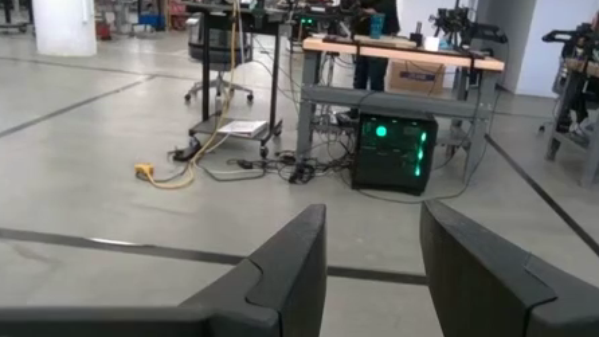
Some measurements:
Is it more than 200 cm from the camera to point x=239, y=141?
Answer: yes
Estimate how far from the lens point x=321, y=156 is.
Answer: ~287.7 cm
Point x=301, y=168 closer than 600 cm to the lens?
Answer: yes
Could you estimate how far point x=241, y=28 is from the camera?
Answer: ~273.9 cm
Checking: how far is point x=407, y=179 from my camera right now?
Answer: ~257.1 cm
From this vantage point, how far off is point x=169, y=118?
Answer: ~350.8 cm
